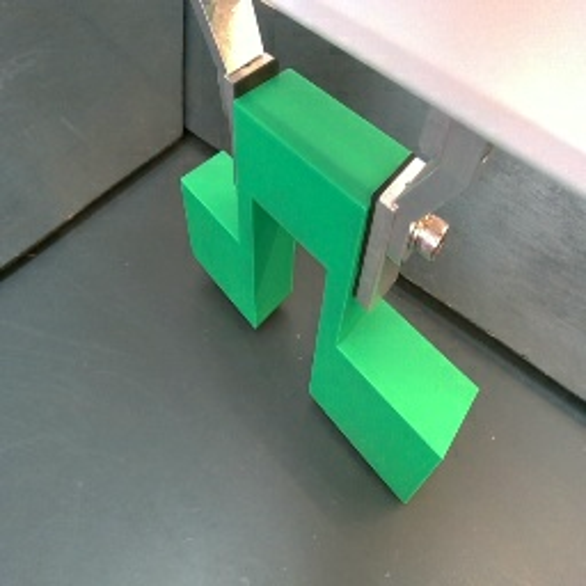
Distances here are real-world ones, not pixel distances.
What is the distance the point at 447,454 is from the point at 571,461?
6.2 cm

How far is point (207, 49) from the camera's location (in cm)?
29.7

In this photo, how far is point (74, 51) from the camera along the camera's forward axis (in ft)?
0.84

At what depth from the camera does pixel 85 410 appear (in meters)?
0.19

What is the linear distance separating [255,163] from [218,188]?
0.214ft

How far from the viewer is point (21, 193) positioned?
9.31 inches

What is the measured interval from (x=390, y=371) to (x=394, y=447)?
0.085 ft

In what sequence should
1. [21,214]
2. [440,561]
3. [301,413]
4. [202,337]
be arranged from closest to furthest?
[440,561], [301,413], [202,337], [21,214]

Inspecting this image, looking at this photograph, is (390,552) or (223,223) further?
(223,223)

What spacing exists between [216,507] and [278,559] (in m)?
0.03

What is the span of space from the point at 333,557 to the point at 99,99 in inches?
10.91

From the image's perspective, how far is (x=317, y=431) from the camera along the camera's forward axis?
186 millimetres

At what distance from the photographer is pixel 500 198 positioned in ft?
0.67

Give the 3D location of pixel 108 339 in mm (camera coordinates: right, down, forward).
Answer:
(-105, 20, 211)

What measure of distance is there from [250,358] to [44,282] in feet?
0.47

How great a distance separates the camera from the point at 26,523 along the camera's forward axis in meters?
0.16

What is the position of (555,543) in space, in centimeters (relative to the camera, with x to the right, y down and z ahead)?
(12.1, 8.4, 16.1)

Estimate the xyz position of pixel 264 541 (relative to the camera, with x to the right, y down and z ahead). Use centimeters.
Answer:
(-1.0, 8.3, 16.0)

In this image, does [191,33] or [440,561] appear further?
[191,33]

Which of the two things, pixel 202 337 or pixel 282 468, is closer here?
pixel 282 468

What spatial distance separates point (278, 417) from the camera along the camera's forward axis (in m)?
0.19

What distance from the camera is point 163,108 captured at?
11.75 inches

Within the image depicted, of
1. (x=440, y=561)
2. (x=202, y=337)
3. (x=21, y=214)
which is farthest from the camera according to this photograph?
(x=21, y=214)
